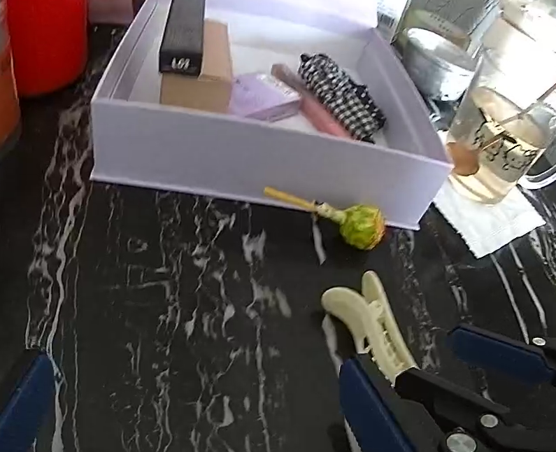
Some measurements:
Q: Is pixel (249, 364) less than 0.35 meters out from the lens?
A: Yes.
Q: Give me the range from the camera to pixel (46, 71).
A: 0.274 meters.
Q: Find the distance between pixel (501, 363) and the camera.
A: 0.181 meters.
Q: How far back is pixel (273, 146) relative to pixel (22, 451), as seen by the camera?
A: 0.163 meters.
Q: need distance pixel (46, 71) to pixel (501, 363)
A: 0.347 meters.
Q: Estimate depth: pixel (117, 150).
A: 0.233 meters.
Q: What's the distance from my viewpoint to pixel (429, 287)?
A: 0.263 meters.
